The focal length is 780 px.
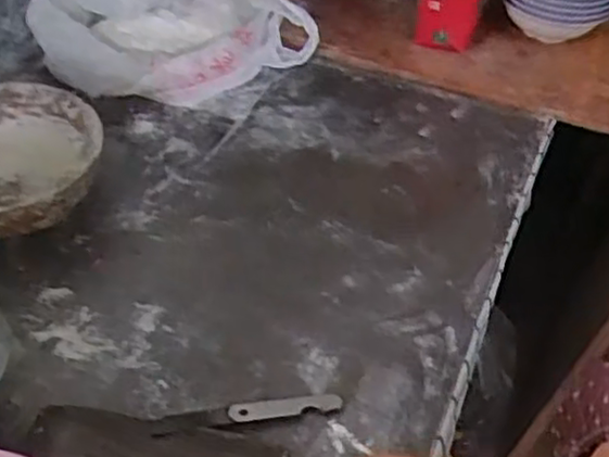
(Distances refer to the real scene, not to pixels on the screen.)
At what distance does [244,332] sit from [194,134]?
0.925 ft

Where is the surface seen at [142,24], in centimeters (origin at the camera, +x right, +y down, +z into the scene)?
(-19.9, -25.0, 96.1)

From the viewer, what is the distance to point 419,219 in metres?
0.784

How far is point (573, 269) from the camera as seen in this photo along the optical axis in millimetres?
1593

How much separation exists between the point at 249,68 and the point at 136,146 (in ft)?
0.598

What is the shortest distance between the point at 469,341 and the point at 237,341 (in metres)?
0.198

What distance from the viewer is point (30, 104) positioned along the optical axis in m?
0.795

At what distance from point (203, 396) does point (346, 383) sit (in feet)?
0.379

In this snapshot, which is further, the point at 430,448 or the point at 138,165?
the point at 138,165

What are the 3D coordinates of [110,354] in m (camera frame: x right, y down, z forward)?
(-0.160, 0.104, 0.633)

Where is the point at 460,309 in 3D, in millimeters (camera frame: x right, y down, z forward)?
(140, 73, 695)

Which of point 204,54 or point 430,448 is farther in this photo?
point 204,54

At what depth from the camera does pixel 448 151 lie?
2.883 ft

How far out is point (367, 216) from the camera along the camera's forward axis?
0.781 meters

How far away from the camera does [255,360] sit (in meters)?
0.642

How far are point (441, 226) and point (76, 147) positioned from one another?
37.5 centimetres

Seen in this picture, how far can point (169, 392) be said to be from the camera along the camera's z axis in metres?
0.608

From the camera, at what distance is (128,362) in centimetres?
62.8

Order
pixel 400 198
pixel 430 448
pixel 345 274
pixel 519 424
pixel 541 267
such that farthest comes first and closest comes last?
pixel 541 267
pixel 519 424
pixel 400 198
pixel 345 274
pixel 430 448

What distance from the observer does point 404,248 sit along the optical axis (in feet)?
2.451

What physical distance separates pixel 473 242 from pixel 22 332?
0.429 meters

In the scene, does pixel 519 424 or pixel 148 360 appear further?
pixel 519 424

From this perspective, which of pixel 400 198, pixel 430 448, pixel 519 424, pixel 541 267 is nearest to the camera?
pixel 430 448
